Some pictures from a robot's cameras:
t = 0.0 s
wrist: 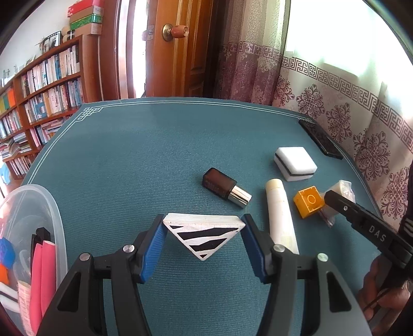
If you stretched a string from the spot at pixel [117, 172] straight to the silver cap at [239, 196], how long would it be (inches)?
6.3
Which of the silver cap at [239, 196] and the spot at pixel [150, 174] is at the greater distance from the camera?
spot at pixel [150, 174]
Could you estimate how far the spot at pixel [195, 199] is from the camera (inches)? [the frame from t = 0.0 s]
7.0
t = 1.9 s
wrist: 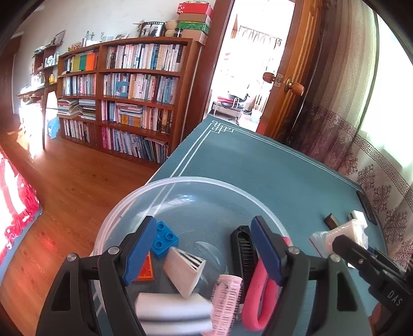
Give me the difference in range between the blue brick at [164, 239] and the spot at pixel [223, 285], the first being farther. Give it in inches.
1.2
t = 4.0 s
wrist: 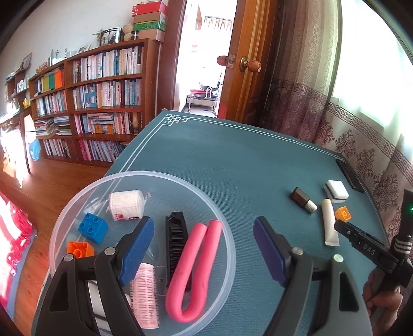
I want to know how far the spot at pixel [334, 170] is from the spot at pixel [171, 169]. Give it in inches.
19.2
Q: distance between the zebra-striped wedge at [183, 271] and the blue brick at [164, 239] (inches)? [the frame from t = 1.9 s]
1.8
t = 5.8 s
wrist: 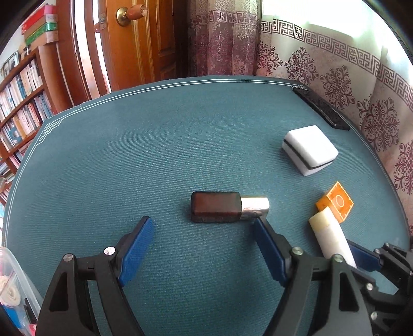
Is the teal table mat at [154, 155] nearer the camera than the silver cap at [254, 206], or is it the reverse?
silver cap
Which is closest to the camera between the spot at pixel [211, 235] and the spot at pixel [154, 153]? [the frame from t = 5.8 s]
spot at pixel [211, 235]
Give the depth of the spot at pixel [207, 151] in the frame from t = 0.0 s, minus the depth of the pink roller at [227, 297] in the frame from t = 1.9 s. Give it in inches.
4.9
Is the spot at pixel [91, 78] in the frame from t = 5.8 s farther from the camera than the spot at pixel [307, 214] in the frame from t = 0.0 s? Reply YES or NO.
YES.
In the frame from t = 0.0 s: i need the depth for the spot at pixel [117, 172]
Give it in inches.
7.6
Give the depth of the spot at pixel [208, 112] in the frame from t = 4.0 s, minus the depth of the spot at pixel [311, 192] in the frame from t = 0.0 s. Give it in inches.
110.4
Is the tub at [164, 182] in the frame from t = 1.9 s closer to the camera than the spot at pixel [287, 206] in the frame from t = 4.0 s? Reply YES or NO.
YES.
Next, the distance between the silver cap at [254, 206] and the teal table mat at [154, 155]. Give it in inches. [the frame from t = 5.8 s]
4.5
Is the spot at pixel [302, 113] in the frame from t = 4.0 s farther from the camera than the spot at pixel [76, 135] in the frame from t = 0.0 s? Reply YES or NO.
YES.
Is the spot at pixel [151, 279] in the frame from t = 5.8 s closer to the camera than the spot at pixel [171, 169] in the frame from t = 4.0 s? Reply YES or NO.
YES.
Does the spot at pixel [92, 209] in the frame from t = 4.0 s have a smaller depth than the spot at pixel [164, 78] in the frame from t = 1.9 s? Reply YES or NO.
YES.
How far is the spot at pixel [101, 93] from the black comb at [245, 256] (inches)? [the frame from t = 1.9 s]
61.2
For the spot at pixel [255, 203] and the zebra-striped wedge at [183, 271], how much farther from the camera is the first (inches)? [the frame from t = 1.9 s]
3.4
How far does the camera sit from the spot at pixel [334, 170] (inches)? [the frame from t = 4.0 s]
15.0
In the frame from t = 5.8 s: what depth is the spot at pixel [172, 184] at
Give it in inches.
5.6
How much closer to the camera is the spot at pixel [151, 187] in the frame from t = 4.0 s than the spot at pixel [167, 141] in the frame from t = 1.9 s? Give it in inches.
39.0
